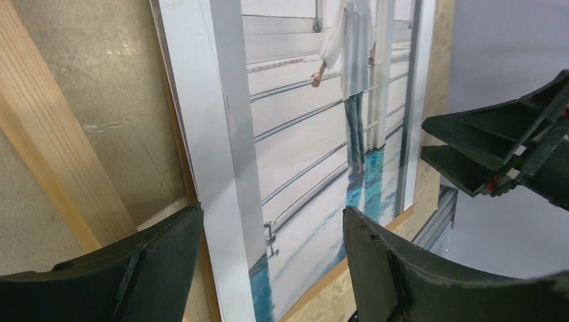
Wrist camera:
Query: quick check: the spot at x=80, y=74 or the spot at x=149, y=180 closer to cam?
(1) the spot at x=80, y=74
(2) the spot at x=149, y=180
Result: 1
Query: Measured from the camera, is the spot at x=182, y=239 farther than the spot at x=394, y=117?
(1) Yes
(2) No
Result: 2
Query: I want to know how far the spot at x=441, y=162 is from the spot at x=52, y=257.
(1) 19.9 cm
(2) 37.5 cm
Result: 2
Query: Tell me the distance from the viewpoint to the spot at x=190, y=128.
(1) 4.9 cm
(2) 8.4 cm
(3) 14.4 cm
(4) 24.8 cm
Result: 3
Query: Estimate the camera's range to the spot at x=441, y=162.
(1) 62.8 cm
(2) 11.4 cm
(3) 20.2 cm
(4) 35.6 cm
Result: 4
